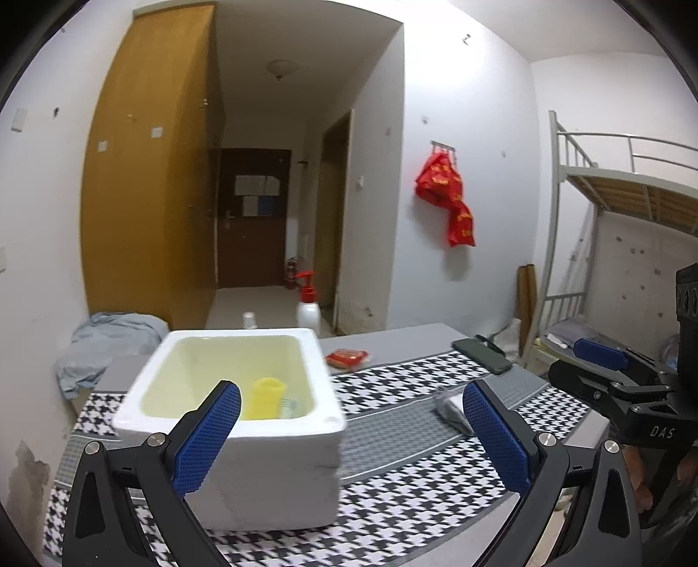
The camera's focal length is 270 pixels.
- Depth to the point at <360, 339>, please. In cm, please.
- Maybe 67.4 cm.
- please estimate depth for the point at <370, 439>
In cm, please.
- That's 35.2 cm.
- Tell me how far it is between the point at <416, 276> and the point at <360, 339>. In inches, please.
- Just about 41.7 in.
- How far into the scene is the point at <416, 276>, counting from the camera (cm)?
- Approximately 162.9 cm.
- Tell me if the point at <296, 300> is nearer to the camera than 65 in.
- no
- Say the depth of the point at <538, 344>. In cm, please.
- 131.4 cm from the camera.
